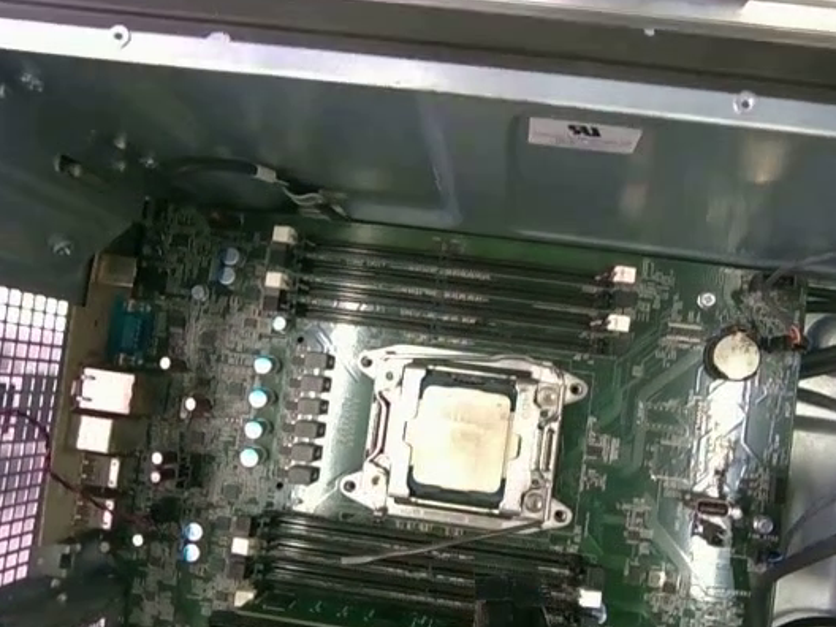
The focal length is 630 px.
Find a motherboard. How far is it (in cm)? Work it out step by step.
Pixel: (342, 398)
Edges: (83, 466), (774, 542)
Span in the image = √((774 - 83)² + (542 - 466)²) = 695 px
True span ≈ 30.7 cm
Distance = focal length · true span / span in the image = 630 · 30.7 / 695 = 27.8 cm
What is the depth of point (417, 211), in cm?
27.0
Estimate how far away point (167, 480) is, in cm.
28.5
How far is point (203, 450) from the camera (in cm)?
28.9
